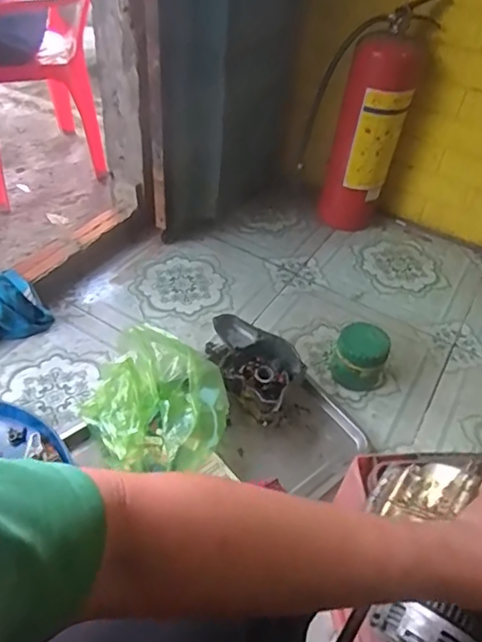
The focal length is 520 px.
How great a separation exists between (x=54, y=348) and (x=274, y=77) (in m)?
0.840

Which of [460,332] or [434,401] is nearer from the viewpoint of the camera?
[434,401]

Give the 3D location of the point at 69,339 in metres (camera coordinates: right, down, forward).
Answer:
(-0.349, 0.038, 1.058)

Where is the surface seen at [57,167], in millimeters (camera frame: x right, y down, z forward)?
(-543, -455, 1530)

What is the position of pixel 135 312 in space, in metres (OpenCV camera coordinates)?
(-0.231, -0.019, 1.138)

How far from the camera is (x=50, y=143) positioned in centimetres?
164.0

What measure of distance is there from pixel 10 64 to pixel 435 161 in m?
1.070

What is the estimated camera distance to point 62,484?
0.271 m

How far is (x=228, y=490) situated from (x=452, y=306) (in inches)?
41.99

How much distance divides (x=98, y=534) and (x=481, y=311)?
1171 mm

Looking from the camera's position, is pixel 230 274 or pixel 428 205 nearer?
pixel 230 274

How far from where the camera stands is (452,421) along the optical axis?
1003 mm

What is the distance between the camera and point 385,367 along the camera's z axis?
108.2 cm

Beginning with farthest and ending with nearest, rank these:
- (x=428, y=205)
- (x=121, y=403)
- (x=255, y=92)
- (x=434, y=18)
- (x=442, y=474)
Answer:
1. (x=428, y=205)
2. (x=255, y=92)
3. (x=434, y=18)
4. (x=121, y=403)
5. (x=442, y=474)

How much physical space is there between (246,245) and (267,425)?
532 mm

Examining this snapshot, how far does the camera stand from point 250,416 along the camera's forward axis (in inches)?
37.74

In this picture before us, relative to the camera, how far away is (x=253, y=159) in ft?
4.470

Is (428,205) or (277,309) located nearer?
(277,309)

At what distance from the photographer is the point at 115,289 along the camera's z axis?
1.194 meters

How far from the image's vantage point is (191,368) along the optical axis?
35.28 inches

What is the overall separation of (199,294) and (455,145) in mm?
744

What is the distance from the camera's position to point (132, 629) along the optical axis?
386 mm

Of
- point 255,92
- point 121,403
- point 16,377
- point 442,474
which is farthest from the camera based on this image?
point 255,92
